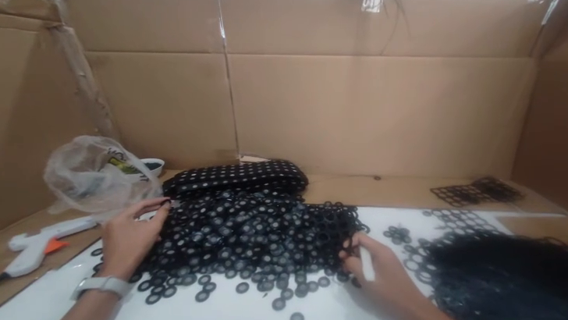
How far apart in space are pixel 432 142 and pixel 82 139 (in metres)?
0.89

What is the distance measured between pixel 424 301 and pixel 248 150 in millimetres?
589

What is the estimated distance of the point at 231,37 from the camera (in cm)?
55.4

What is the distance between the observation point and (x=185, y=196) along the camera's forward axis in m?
0.63

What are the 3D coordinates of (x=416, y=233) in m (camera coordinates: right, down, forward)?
(0.277, 0.201, 0.516)

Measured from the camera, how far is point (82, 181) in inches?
24.89

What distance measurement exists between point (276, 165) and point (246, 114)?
0.675ft

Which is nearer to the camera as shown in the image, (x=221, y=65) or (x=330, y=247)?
(x=330, y=247)

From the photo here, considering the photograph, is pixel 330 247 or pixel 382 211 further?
pixel 382 211

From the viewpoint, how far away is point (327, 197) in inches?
25.48

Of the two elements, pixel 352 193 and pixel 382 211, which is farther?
pixel 352 193

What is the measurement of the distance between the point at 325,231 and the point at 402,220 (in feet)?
0.62

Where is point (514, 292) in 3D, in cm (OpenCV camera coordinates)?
(33.3, 25.2, 35.5)

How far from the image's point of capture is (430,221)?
55.2 cm

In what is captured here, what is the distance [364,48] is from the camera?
526 mm

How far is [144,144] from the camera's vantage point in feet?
2.71

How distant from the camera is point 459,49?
0.50 meters

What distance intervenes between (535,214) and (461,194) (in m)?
0.15

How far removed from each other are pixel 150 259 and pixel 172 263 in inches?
1.62

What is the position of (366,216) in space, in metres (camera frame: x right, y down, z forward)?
(0.192, 0.170, 0.576)

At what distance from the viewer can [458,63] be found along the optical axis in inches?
20.35
